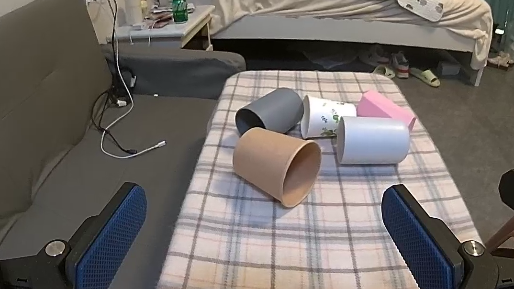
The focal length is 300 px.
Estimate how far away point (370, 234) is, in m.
0.318
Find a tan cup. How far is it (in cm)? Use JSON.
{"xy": [276, 166], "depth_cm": 33.1}
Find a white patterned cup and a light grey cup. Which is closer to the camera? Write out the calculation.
White patterned cup: pixel (324, 116), depth ≈ 45.2 cm
Light grey cup: pixel (373, 140), depth ≈ 38.9 cm
Compare the depths: 38.9 < 45.2
Closer to the camera: light grey cup
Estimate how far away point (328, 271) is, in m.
0.280
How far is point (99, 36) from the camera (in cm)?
111.2
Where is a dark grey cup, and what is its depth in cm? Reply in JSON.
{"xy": [269, 111], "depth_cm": 45.1}
